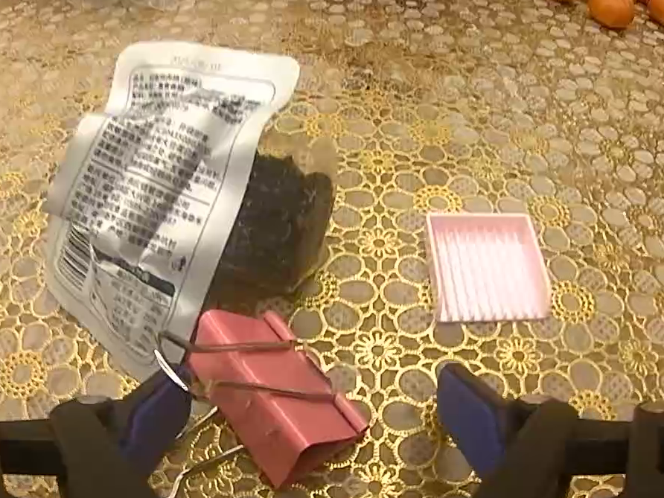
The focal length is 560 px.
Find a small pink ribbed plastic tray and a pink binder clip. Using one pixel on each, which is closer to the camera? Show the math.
Small pink ribbed plastic tray: pixel (488, 264), depth ~ 19.4 cm
Pink binder clip: pixel (286, 412), depth ~ 13.9 cm
Comparison: 13.9 < 19.4
Closer: pink binder clip
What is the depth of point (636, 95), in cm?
27.9
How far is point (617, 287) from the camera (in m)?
0.193
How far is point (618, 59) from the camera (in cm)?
30.5
